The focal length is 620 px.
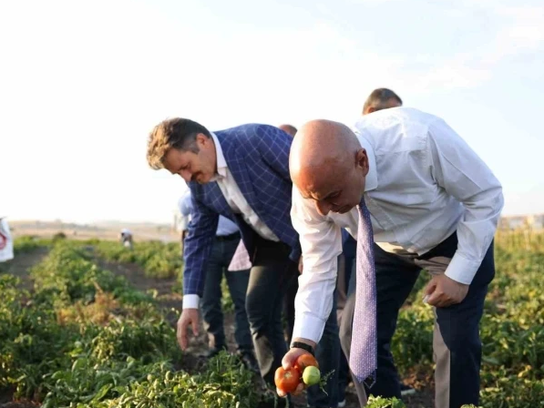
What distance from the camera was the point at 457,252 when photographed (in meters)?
2.53

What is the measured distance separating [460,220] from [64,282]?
24.1 feet

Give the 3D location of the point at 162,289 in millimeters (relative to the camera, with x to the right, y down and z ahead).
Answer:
(-2199, 1714, 12489)

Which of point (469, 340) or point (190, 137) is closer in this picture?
point (469, 340)

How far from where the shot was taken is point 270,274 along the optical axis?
3.50 meters

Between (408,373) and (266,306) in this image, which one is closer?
(266,306)

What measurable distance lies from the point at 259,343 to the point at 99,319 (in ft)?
9.66

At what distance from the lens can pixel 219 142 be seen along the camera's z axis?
11.1ft

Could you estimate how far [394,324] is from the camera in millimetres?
2896

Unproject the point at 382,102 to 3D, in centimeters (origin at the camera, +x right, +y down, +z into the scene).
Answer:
(79, -73, 446)

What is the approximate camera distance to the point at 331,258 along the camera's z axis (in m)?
2.69

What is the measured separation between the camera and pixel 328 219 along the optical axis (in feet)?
8.62

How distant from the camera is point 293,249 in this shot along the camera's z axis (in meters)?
3.39

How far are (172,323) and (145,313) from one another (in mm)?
735

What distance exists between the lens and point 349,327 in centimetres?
283

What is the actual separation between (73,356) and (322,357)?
170 cm

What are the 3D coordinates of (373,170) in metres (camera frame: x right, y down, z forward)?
(0.39, -0.13, 2.40)

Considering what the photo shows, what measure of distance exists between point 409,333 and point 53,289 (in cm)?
538

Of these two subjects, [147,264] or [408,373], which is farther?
[147,264]

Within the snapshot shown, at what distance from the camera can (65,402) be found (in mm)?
3251

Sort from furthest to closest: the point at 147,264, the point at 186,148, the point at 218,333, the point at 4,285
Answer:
the point at 147,264 → the point at 218,333 → the point at 4,285 → the point at 186,148

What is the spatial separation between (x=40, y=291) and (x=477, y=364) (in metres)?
6.65

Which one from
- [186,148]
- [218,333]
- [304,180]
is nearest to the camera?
[304,180]
